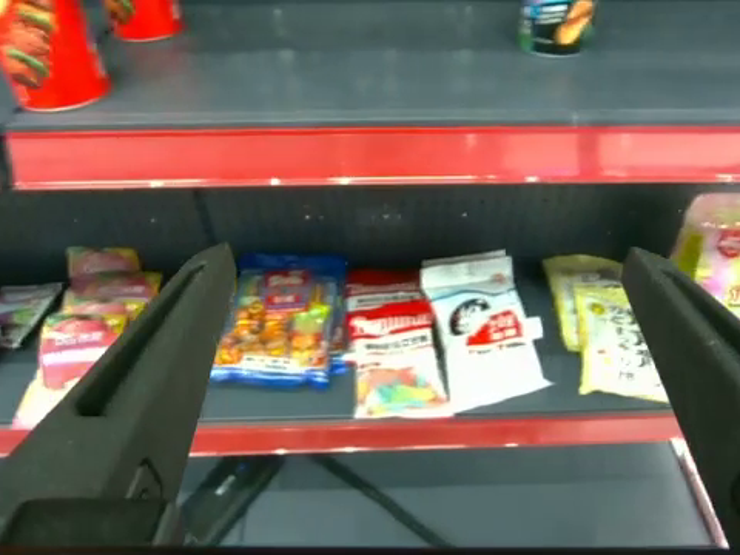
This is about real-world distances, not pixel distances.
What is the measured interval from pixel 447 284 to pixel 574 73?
372 millimetres

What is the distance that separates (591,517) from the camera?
923mm

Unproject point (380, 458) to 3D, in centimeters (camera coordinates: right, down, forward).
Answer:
(2.1, 36.8, 101.1)

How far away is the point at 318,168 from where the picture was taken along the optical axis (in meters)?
0.367

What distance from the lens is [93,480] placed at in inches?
2.67

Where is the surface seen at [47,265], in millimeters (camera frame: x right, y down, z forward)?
(-536, -18, 858)

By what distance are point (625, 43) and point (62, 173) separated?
493 millimetres

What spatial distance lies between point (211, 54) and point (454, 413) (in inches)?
19.42

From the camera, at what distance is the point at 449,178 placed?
1.208 feet

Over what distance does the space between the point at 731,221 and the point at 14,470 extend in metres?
0.805

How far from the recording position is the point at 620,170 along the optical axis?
36.3 cm

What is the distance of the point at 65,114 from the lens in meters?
0.381

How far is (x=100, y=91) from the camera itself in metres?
0.401

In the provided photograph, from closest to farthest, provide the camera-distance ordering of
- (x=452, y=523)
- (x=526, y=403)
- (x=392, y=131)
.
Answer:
(x=392, y=131) < (x=526, y=403) < (x=452, y=523)

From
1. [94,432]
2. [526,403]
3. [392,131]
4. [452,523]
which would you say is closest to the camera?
[94,432]

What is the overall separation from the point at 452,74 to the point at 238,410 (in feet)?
1.581

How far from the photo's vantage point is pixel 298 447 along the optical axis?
25.69 inches

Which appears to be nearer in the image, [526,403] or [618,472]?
[526,403]

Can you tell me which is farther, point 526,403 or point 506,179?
point 526,403

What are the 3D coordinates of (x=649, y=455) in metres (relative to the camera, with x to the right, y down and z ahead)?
(0.569, 0.363, 0.987)

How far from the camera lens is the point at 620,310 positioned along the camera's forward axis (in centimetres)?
72.9

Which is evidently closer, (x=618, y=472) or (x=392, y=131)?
(x=392, y=131)

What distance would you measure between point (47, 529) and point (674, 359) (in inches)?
4.43
